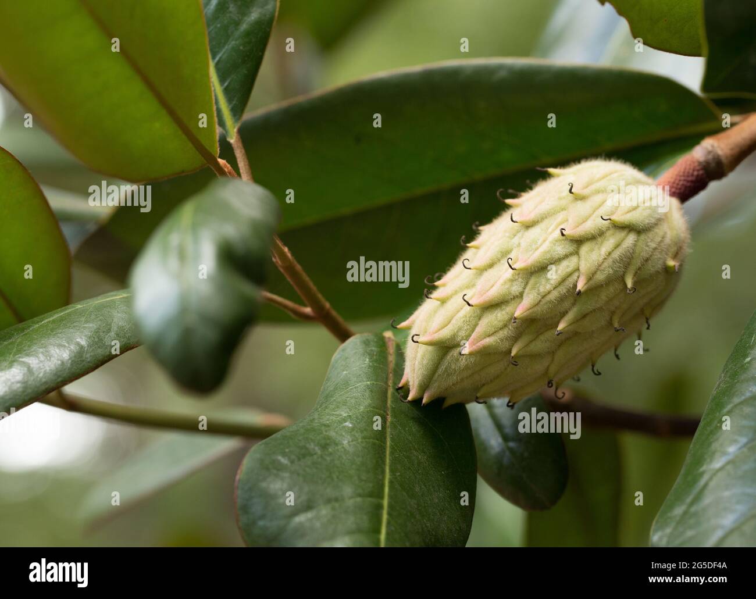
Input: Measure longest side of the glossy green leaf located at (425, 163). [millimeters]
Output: 178 mm
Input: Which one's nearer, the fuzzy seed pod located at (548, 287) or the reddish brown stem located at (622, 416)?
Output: The fuzzy seed pod
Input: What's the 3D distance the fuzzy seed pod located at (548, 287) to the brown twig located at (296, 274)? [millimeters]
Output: 58 mm
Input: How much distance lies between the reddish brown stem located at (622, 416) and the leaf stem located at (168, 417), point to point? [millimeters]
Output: 140 mm
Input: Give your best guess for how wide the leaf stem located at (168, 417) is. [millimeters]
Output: 5 mm
